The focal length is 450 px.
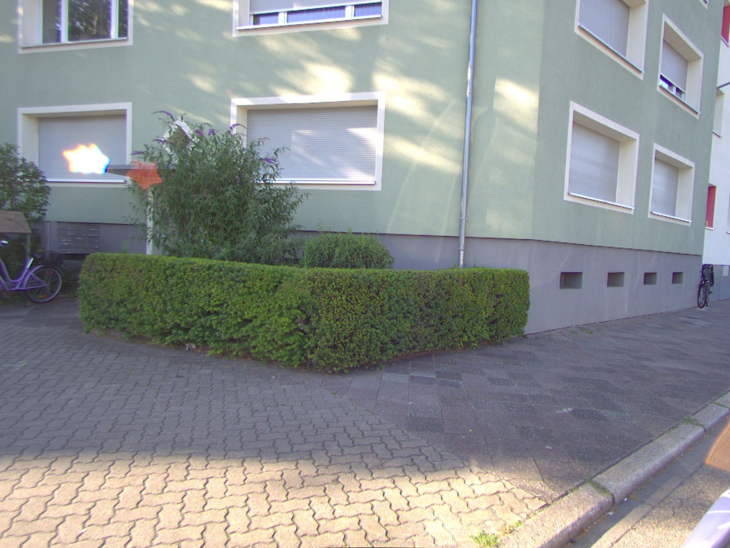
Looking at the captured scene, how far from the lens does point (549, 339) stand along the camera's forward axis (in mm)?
7458

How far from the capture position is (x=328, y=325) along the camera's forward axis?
4782mm

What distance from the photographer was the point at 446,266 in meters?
7.07

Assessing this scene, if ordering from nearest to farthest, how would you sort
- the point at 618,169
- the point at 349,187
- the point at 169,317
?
the point at 169,317 → the point at 349,187 → the point at 618,169

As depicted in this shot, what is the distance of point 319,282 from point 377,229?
2302mm

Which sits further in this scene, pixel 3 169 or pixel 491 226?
pixel 3 169

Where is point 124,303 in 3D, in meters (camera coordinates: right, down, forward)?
(-2.95, 0.35, 5.63)

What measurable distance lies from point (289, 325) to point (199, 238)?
2276 millimetres

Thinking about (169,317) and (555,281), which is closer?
(169,317)

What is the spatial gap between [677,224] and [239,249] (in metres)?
11.5

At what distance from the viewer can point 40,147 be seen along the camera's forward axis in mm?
10880

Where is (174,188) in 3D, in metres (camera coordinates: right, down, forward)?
(-2.60, -1.12, 6.20)

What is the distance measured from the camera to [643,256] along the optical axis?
34.8ft

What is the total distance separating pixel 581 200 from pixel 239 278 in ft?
21.8

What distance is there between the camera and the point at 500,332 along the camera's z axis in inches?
271

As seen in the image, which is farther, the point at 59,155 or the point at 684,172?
the point at 684,172

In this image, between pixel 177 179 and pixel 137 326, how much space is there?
104 inches

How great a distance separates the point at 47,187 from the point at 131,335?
22.6 feet

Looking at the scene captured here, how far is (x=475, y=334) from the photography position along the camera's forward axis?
6.56m

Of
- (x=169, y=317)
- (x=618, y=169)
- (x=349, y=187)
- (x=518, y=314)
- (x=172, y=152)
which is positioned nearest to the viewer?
(x=169, y=317)

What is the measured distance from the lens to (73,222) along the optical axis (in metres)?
10.3

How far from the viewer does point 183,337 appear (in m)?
5.40

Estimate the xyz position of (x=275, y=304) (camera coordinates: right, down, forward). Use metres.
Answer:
(-0.96, 0.32, 4.91)
